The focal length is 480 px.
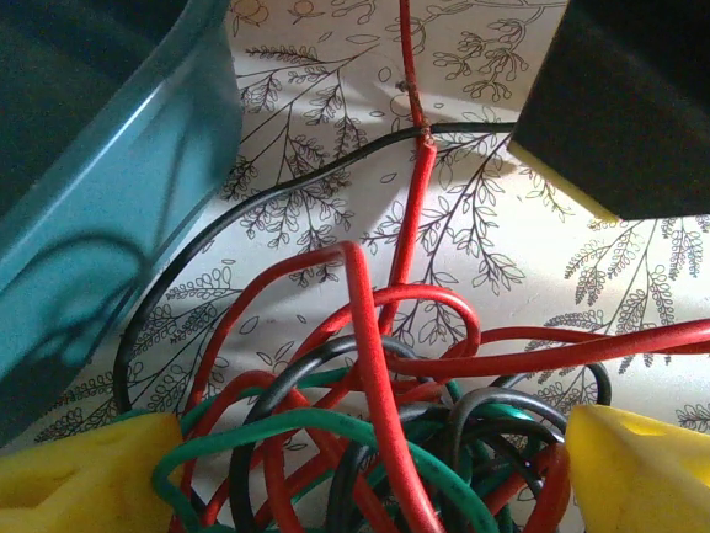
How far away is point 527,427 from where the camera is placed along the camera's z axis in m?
0.097

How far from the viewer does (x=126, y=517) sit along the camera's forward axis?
7.5cm

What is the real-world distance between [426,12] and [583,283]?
0.110 m

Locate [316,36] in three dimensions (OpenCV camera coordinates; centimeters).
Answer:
(-1.3, -8.1, 16.7)

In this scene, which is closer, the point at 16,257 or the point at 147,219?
the point at 16,257

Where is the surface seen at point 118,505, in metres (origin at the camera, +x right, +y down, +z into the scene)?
(-0.036, 0.036, 0.073)

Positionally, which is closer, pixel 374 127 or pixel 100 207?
pixel 100 207

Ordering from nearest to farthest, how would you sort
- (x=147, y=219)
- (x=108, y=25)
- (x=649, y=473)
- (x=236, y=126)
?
(x=649, y=473) → (x=147, y=219) → (x=236, y=126) → (x=108, y=25)

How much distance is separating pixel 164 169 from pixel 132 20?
0.082 meters

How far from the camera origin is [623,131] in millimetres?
92

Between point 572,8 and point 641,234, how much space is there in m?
0.089

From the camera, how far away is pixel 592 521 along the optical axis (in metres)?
0.083

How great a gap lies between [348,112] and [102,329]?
0.097 metres

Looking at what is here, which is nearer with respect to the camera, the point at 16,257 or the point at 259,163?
the point at 16,257

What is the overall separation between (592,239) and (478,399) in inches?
2.93

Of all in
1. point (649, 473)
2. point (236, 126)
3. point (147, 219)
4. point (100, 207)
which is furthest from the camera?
point (236, 126)

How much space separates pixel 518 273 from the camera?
0.139m

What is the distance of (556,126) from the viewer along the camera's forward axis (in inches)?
3.95

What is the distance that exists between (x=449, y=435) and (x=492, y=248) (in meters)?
0.067

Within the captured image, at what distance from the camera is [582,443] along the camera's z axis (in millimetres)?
86

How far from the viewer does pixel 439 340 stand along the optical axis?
13.3 cm

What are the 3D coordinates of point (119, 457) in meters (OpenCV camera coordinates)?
(-0.036, 0.029, 0.075)

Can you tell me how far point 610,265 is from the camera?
0.458 ft
